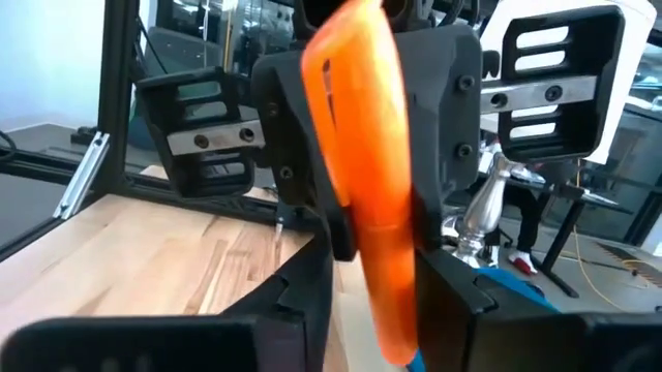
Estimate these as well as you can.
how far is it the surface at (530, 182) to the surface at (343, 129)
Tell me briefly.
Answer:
Just about 115.3 in.
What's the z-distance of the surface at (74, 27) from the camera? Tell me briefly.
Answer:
It's roughly 109.1 in from the lens.
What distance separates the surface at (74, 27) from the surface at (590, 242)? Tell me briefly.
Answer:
Looks like 222.1 in.
